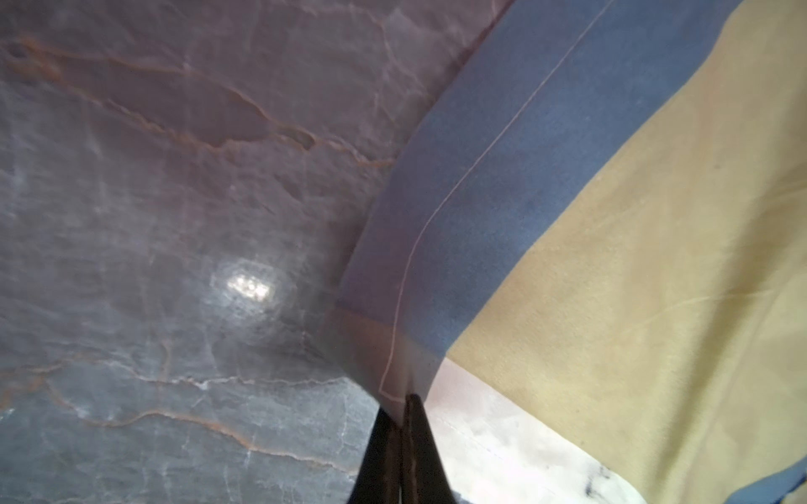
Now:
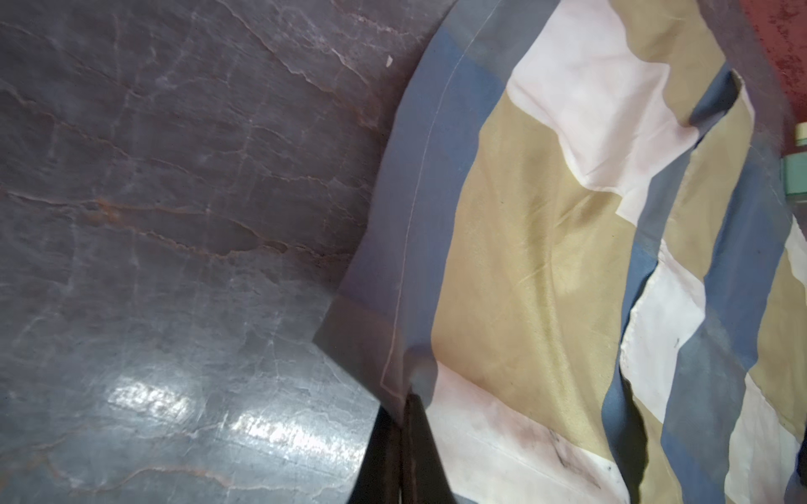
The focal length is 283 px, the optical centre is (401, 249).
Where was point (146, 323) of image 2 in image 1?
[125, 240]
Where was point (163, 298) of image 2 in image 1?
[141, 206]
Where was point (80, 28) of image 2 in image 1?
out of view
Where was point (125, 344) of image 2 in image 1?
[104, 265]
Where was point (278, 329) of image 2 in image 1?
[302, 269]
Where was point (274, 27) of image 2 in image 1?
out of view
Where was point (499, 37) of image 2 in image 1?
out of view
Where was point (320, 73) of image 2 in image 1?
out of view
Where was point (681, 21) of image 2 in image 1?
out of view
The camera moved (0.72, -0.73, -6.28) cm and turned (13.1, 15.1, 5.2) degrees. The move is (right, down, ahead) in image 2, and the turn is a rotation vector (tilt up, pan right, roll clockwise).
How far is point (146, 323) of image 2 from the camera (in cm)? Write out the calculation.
In image 1: (125, 240)
Lens distortion: small
With the camera's turn undone = (125, 240) rotated by (-13.1, -15.1, -5.2) degrees = (-90, 357)
Shift in x = -90 - 146 = -236 px
Pixels from centre = -90 - 401 = -491 px
Depth = (focal length * move right - pixels from centre * move ahead) / shift = (283 * 0.72 - (-491) * (-6.28)) / (-236) = (203.76 - 3083.48) / (-236) = -2879.72 / (-236) = 12.2 cm
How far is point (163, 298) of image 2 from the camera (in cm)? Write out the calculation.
In image 1: (141, 206)
Lens distortion: small
With the camera's turn undone = (141, 206) rotated by (-13.1, -15.1, -5.2) degrees = (-47, 305)
Shift in x = -47 - 163 = -210 px
Pixels from centre = -47 - 401 = -448 px
Depth = (focal length * move right - pixels from centre * move ahead) / shift = (283 * 0.72 - (-448) * (-6.28)) / (-210) = (203.76 - 2813.44) / (-210) = -2609.68 / (-210) = 12.4 cm
